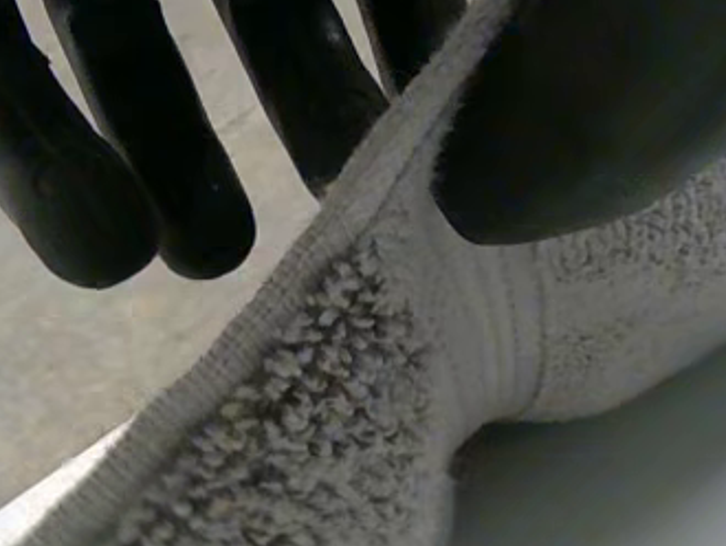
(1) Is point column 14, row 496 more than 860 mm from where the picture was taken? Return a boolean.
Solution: False
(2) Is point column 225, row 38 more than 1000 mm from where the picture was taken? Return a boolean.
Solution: False
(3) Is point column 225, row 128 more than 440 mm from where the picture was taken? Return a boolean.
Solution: True
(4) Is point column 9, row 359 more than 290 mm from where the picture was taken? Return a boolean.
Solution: True
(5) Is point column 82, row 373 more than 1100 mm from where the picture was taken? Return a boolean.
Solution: False
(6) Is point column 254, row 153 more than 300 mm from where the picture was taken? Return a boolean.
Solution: True
